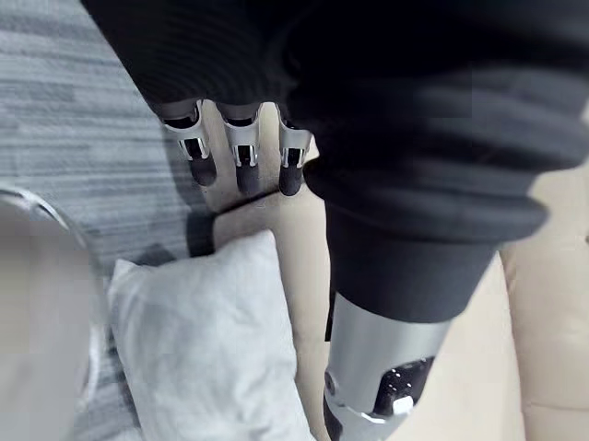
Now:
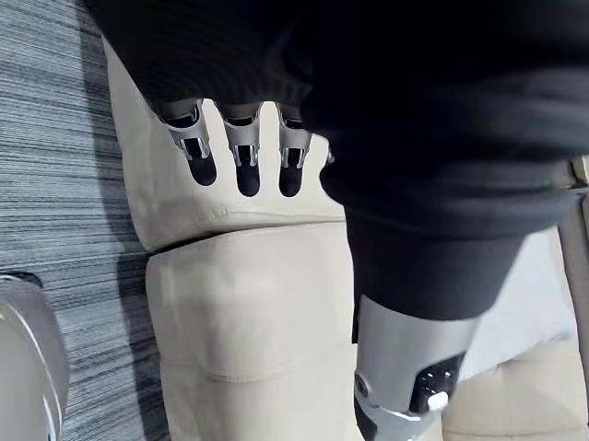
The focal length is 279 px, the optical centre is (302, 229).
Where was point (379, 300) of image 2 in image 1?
on the gripper
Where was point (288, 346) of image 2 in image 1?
hidden
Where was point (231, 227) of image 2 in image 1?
hidden
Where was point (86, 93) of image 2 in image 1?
hidden
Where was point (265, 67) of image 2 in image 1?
on the gripper
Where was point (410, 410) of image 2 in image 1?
on the gripper
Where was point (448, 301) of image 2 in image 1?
on the gripper
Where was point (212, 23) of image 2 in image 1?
on the gripper
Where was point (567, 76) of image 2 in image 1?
on the gripper
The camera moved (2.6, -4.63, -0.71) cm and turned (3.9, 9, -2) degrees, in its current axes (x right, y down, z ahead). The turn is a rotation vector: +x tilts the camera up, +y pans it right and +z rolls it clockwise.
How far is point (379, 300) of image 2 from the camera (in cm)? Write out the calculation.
In image 1: it moves with the camera, so can't triangulate
Estimated depth ≈ 7.3 cm
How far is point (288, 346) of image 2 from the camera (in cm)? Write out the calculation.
In image 1: hidden, so can't triangulate
Estimated depth ≈ 32.4 cm
